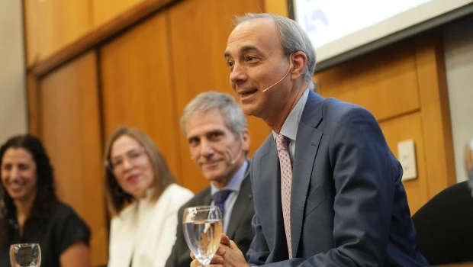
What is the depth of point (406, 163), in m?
2.736
